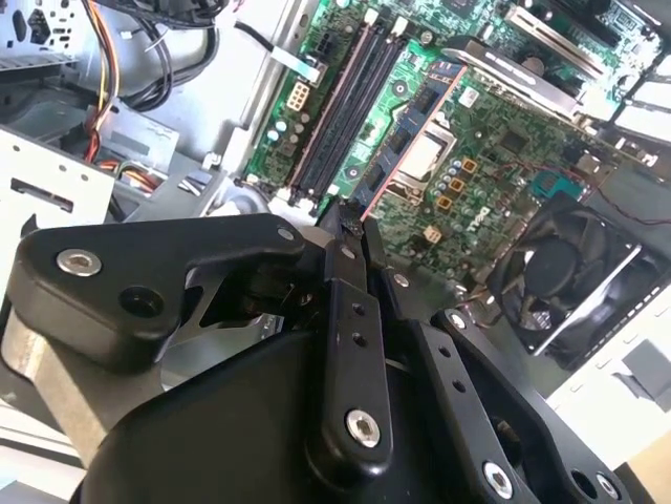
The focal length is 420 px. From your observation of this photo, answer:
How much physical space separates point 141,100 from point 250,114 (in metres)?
0.082

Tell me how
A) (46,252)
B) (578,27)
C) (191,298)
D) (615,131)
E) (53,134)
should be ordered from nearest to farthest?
1. (46,252)
2. (191,298)
3. (53,134)
4. (578,27)
5. (615,131)

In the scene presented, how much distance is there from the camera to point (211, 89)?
0.329 metres

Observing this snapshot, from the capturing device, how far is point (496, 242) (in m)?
0.384

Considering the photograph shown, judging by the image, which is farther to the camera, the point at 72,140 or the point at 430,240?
the point at 430,240

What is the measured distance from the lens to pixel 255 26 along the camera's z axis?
12.14 inches

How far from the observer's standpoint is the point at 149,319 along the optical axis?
0.068 meters

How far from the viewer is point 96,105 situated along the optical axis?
281mm

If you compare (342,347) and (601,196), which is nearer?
(342,347)

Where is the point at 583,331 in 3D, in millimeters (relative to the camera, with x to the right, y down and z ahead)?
(155, 50, 255)

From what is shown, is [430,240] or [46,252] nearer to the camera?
[46,252]

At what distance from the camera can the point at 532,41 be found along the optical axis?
0.984 feet

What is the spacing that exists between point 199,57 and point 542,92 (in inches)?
9.70

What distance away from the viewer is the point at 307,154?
1.088 ft

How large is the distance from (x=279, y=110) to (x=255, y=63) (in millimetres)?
41

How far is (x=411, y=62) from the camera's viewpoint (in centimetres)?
30.9

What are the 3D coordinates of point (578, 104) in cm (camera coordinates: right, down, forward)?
(15.7, -9.5, 26.5)

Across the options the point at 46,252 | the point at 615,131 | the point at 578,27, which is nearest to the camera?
the point at 46,252

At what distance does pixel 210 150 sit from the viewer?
0.351m

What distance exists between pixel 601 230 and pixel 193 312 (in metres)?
0.259

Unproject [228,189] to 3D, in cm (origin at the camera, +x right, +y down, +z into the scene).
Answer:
(-9.3, -5.4, 36.2)

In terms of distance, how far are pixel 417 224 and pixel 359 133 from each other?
0.098 m

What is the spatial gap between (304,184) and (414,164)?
9.2 cm
